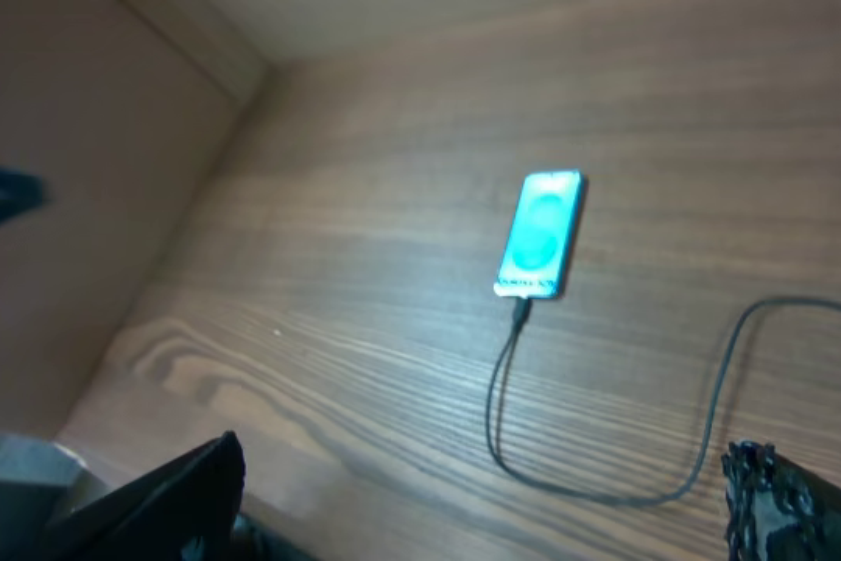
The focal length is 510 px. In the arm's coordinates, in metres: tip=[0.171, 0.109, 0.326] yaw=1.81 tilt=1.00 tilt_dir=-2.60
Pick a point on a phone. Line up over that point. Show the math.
Phone: at (544, 226)
Where the gripper would land: (685, 532)
Gap right in the image ≈ -0.090 m
Gap up in the image ≈ 0.288 m
Image right, in the arm's axes = (cos(yaw), sin(yaw)) = (cos(1.81), sin(1.81)) = (-0.237, 0.972)
Image up, in the arm's axes = (-sin(yaw), cos(yaw)) = (-0.972, -0.237)
Move = gap right × image right + gap up × image up = -0.090 × (-0.237, 0.972) + 0.288 × (-0.972, -0.237) = (-0.259, -0.156) m
New position = tip + move = (0.171, 0.109) + (-0.259, -0.156) = (-0.088, -0.047) m
Length of the move = √((-0.259)² + (-0.156)²) = 0.302 m
Already lined up (within 0.02 m)? 0.302 ≥ 0.02, so no
